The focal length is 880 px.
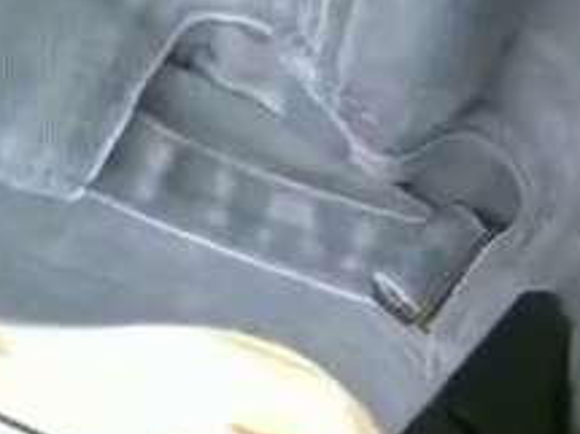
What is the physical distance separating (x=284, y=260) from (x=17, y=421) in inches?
17.03

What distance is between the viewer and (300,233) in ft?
0.550

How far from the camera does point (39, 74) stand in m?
0.156

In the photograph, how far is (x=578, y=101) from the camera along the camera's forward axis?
4.63 inches

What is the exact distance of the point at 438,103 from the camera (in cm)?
13.8

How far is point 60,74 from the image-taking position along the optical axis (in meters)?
0.157

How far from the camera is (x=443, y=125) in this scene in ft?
0.461

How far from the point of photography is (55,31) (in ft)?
0.500

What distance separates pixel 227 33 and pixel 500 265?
2.41 inches

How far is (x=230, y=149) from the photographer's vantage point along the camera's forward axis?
6.57 inches

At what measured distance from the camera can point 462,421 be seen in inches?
2.77

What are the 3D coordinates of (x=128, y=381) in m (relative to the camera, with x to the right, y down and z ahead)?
(-0.061, 0.065, 0.376)

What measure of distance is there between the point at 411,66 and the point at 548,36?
0.024m

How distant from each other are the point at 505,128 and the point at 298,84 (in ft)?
0.129

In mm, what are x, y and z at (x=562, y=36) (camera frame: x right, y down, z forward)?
(38, -25, 116)

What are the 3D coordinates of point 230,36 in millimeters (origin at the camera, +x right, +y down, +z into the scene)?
(-9, -31, 155)
